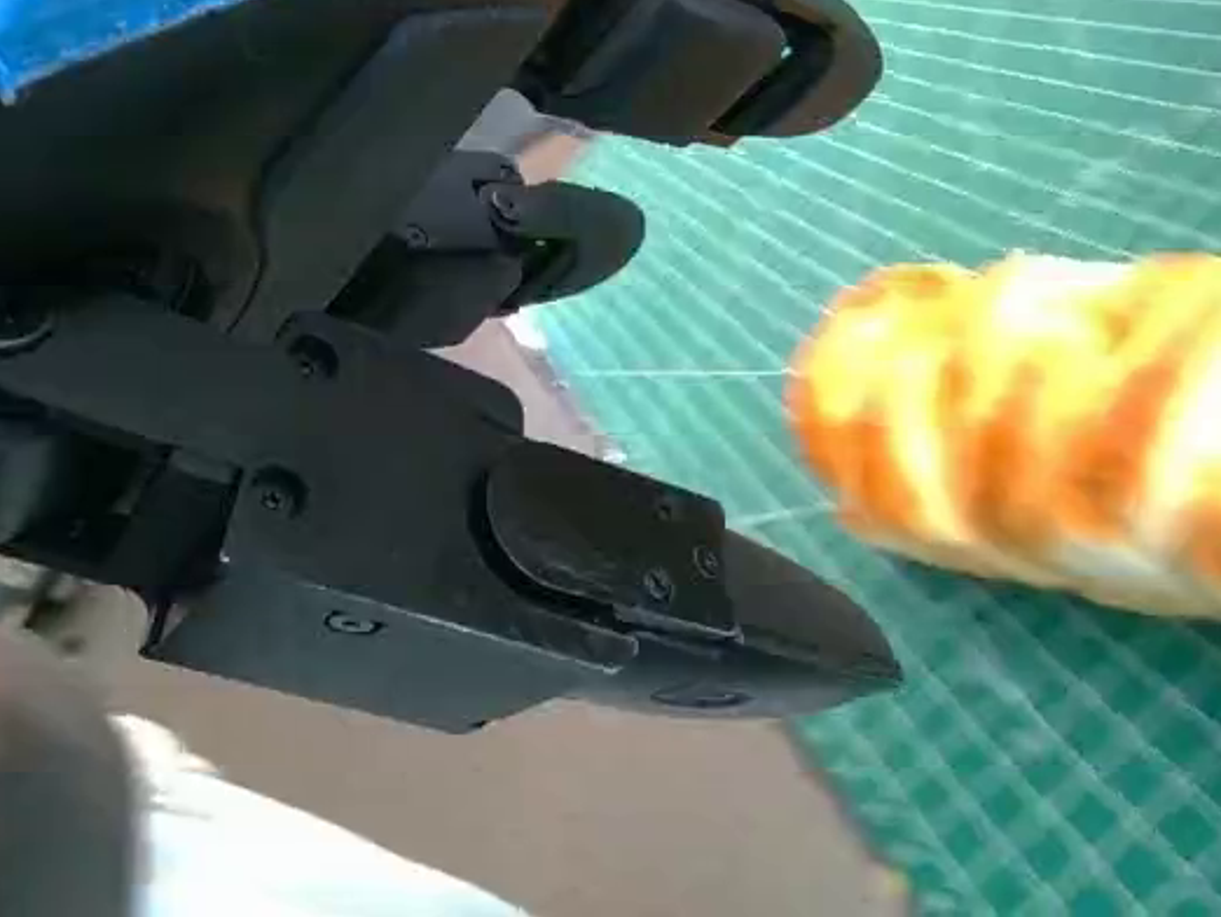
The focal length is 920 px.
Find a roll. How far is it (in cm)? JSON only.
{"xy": [1035, 417], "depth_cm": 14.7}
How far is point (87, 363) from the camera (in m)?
0.062
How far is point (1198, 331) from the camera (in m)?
0.132
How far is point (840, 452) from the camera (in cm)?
17.8
